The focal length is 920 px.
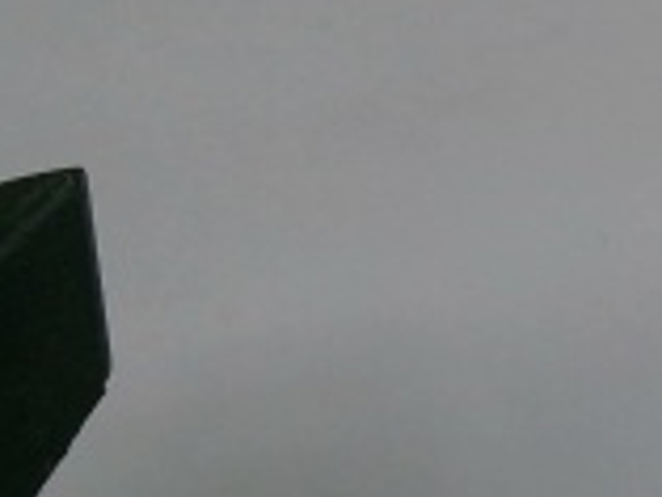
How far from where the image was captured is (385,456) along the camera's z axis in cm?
19.3

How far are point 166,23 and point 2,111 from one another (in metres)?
0.052

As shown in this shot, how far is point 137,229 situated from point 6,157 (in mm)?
40

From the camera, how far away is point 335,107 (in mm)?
254

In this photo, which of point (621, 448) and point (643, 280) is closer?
point (621, 448)

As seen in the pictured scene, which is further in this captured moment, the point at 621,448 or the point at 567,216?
the point at 567,216

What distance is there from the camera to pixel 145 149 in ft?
0.796

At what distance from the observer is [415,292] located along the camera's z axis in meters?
0.218

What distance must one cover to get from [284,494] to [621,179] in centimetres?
12.2

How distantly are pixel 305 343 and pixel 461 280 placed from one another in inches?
1.60

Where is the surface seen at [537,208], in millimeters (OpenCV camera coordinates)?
(54, -10, 234)

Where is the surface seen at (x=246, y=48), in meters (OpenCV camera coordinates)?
(-0.023, -0.058, 0.266)

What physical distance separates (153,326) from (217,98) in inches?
2.83

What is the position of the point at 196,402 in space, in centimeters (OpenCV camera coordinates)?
(-2.7, 3.2, 20.1)

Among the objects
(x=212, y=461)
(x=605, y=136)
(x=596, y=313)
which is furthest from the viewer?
(x=605, y=136)

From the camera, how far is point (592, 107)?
0.846ft

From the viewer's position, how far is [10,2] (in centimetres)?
27.4

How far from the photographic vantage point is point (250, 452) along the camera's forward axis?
19.4 cm

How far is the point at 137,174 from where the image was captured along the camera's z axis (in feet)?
0.780

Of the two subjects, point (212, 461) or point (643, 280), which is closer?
point (212, 461)

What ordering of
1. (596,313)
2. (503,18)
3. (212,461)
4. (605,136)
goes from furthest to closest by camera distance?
(503,18)
(605,136)
(596,313)
(212,461)

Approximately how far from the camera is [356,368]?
20.5 centimetres
